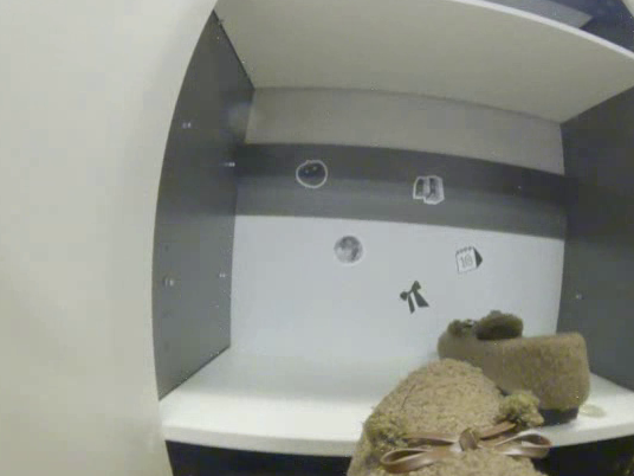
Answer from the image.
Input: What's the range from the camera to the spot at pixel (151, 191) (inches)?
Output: 10.8 inches
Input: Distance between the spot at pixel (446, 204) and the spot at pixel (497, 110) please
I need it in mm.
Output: 212 millimetres
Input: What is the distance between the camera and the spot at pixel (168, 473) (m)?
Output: 0.245 metres
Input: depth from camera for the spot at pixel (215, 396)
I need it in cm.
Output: 31.2 centimetres
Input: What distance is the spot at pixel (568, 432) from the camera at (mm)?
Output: 218 millimetres
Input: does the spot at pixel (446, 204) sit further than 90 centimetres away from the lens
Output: no
